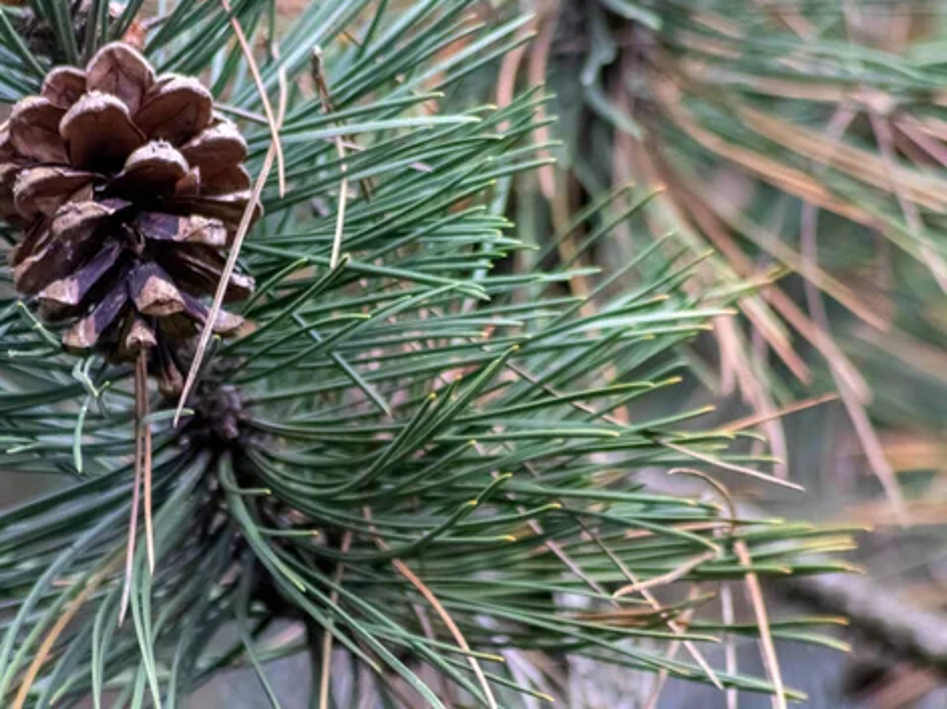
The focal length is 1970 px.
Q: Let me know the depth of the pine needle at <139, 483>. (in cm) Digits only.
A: 31.5
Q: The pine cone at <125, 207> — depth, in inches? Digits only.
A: 12.0
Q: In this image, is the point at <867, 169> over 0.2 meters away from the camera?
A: Yep.
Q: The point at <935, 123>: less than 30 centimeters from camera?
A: Nope.
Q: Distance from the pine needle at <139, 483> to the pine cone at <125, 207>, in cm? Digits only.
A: 4.5
